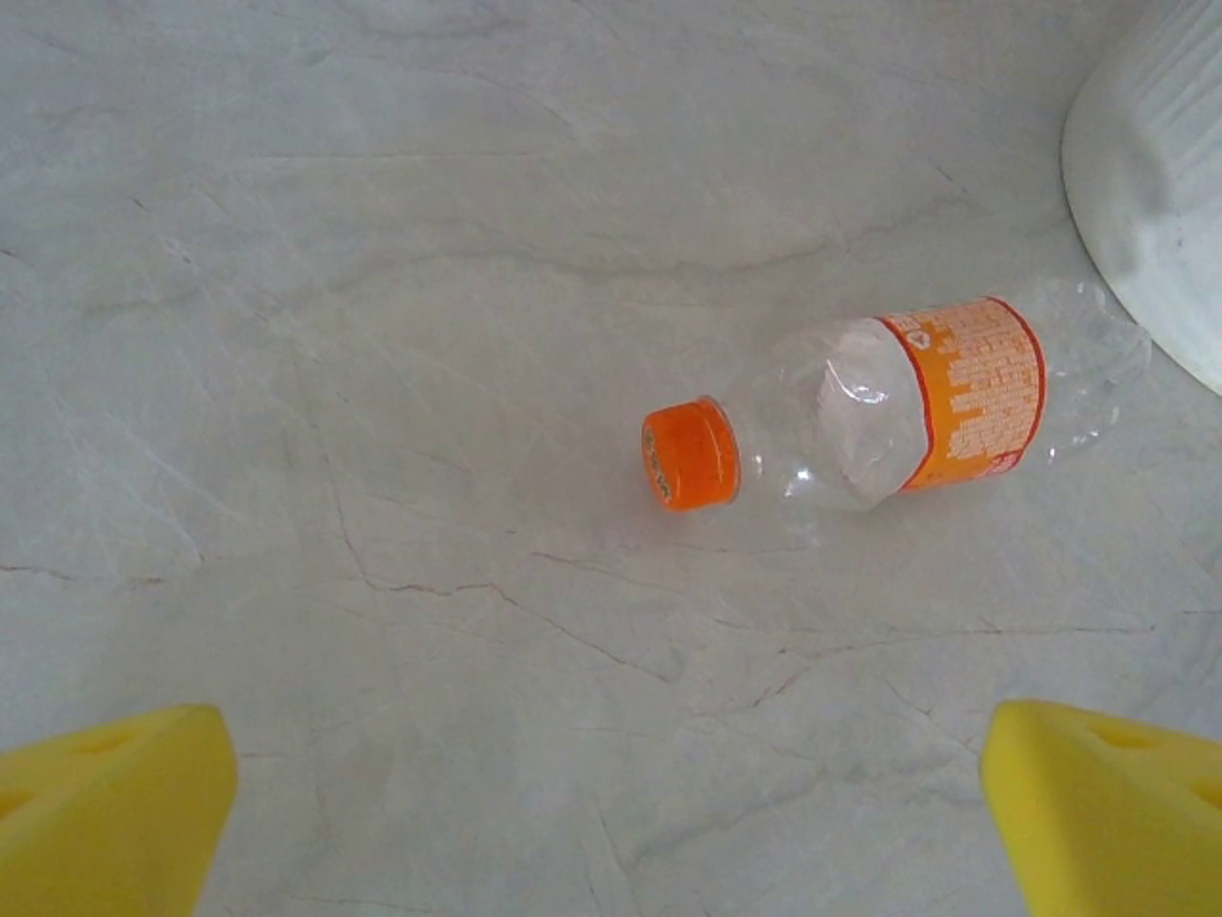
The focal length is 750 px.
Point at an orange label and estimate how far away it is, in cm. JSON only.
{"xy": [974, 352], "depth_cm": 21.2}
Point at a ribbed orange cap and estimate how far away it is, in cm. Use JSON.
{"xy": [690, 449], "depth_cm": 20.8}
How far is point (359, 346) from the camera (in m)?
0.244
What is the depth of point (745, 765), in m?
0.219
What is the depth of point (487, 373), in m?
0.249
